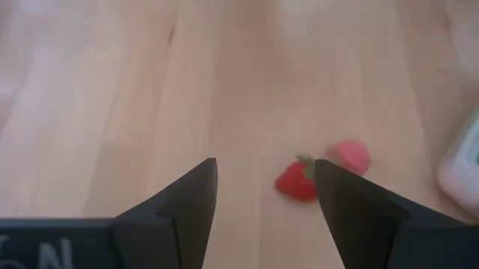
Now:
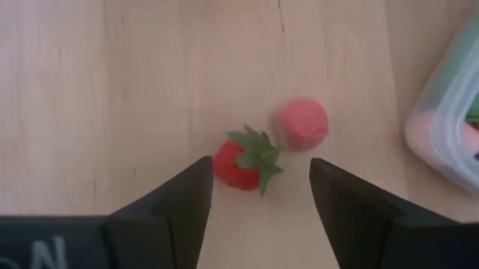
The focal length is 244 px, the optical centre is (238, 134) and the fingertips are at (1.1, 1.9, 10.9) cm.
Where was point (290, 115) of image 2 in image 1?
[339, 148]
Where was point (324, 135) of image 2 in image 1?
[368, 167]
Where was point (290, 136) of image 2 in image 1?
[340, 164]
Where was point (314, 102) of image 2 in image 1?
[360, 142]
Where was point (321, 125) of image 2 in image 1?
[365, 156]
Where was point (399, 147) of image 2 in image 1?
[434, 192]
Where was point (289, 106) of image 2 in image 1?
[339, 143]
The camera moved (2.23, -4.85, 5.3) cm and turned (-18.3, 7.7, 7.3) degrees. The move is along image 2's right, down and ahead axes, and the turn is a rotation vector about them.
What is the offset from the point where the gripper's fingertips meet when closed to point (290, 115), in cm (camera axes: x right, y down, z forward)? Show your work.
Same point in image 1: (339, 148)
Lens distortion: small
With the camera's turn undone = (339, 148) rotated by (18.3, -7.7, -7.3) degrees = (301, 59)
Parallax in y = 59 − 115 = -56 px
Pixels from centre = 59 − 134 = -75 px
Depth = (focal length × move down − pixels from centre × move ahead) ÷ parallax = (244 × (-4.85) − (-75) × 5.3) ÷ (-56) = (-1183.4 − (-397.5)) ÷ (-56) = -785.9 ÷ (-56) = 14.0 cm
Right of the camera = (x − centre x) × depth ÷ focal length = (290 − 238) × 14.0 ÷ 244 = 3.0 cm
Down from the camera = (y − centre y) × depth ÷ focal length = (115 − 134) × 14.0 ÷ 244 = -1.1 cm
From the fingertips = (right, down, depth) − fingertips = (3.0, -1.1, 14.0) − (1.1, 1.9, 10.9) = (1.9, -3.0, 3.1) cm
Would closing now pinch that exact spot? no
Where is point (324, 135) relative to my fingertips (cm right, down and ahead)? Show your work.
Same point in image 1: (368, 167)
Lens distortion: small
With the camera's turn undone = (368, 167) rotated by (18.3, -7.7, -7.3) degrees = (328, 75)
Parallax in y = 75 − 135 = -60 px
Pixels from centre = 75 − 134 = -59 px
Depth = (focal length × move down − pixels from centre × move ahead) ÷ parallax = (244 × (-4.85) − (-59) × 5.3) ÷ (-60) = (-1183.4 − (-312.7)) ÷ (-60) = -870.7 ÷ (-60) = 14.5 cm
Right of the camera = (x − centre x) × depth ÷ focal length = (324 − 238) × 14.5 ÷ 244 = 5.1 cm
Down from the camera = (y − centre y) × depth ÷ focal length = (135 − 134) × 14.5 ÷ 244 = 0.1 cm
From the fingertips = (right, down, depth) − fingertips = (5.1, 0.1, 14.5) − (1.1, 1.9, 10.9) = (4.0, -1.8, 3.6) cm
Would closing now pinch that exact spot? no
